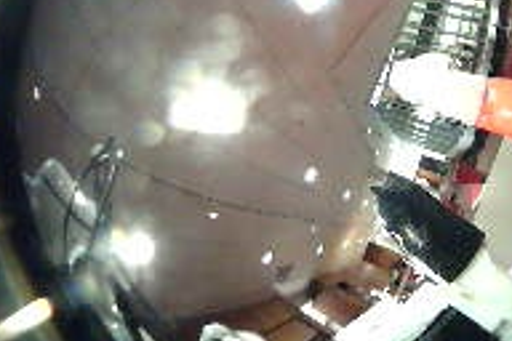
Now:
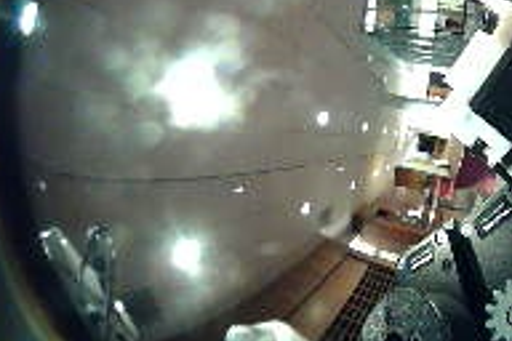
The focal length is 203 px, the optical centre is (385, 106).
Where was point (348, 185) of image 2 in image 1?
[315, 248]
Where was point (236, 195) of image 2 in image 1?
[209, 219]
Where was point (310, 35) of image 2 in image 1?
[321, 96]
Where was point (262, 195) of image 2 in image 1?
[233, 230]
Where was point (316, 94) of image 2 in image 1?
[310, 150]
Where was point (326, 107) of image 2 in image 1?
[316, 166]
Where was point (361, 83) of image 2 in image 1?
[354, 151]
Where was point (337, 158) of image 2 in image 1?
[312, 218]
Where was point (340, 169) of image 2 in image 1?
[313, 229]
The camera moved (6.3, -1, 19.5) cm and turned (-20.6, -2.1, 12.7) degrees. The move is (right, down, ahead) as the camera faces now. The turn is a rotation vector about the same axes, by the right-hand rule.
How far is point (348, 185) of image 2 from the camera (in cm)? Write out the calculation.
Match in image 1: (315, 248)
Lens distortion: too large to triangulate
Depth by eye ≈ 486.4 cm
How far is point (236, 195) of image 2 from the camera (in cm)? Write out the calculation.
Match in image 1: (209, 219)
Lens distortion: too large to triangulate
Depth by eye ≈ 209.5 cm
